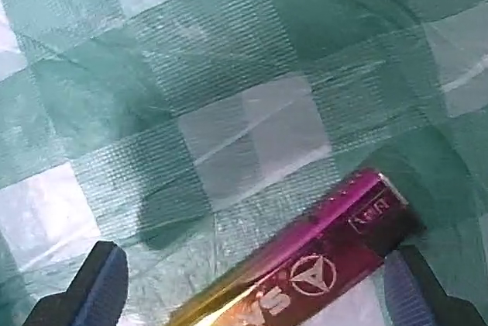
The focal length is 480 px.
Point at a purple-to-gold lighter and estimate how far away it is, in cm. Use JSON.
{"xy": [326, 251], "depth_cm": 11.7}
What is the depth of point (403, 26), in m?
0.117
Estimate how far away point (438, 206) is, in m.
0.124
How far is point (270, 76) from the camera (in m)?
0.122
